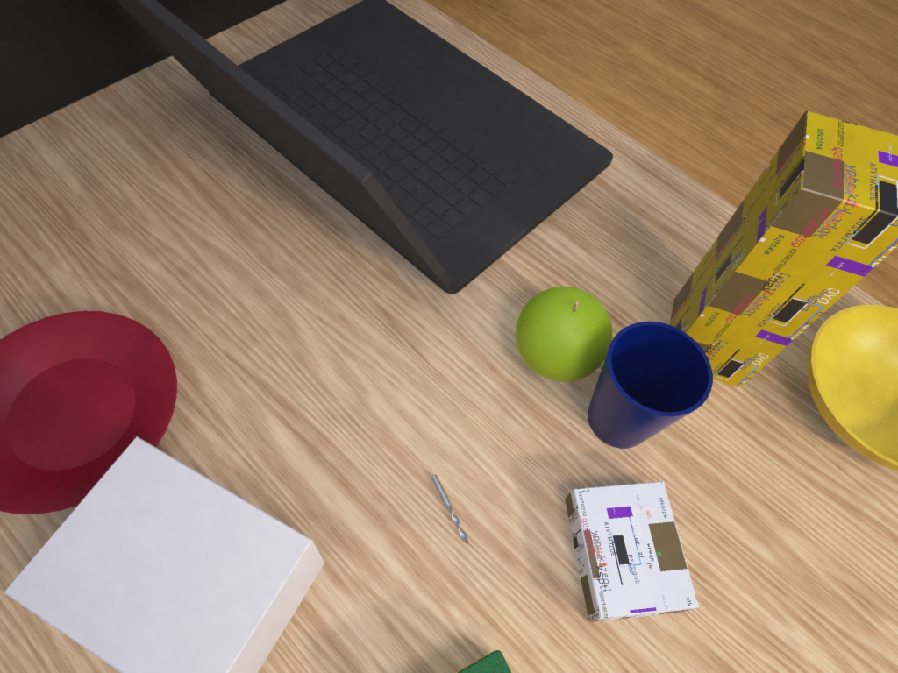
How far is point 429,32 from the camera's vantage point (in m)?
0.713

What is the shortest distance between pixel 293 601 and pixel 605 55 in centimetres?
171.4

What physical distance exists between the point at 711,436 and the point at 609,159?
0.295 metres

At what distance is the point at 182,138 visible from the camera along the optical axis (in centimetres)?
62.1

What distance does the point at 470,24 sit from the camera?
5.754 ft

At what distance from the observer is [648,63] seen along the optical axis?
5.649 ft

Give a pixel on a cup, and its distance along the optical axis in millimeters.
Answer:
[650,379], 485 millimeters

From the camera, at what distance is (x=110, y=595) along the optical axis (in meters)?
0.346

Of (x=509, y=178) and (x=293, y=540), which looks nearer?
(x=293, y=540)

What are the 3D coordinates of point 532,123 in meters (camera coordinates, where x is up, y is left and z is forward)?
(0.222, -0.087, 0.651)

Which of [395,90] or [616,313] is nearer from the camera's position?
[616,313]

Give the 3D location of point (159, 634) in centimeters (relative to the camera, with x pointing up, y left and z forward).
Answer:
(-16.1, 15.7, 33.8)

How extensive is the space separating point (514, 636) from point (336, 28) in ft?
2.108

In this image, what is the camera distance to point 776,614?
1.434ft

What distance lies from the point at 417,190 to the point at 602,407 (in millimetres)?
274

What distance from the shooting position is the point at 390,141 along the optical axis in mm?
622

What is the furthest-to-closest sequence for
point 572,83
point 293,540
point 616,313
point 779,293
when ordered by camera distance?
point 572,83 > point 616,313 > point 779,293 > point 293,540

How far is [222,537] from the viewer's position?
0.365 metres
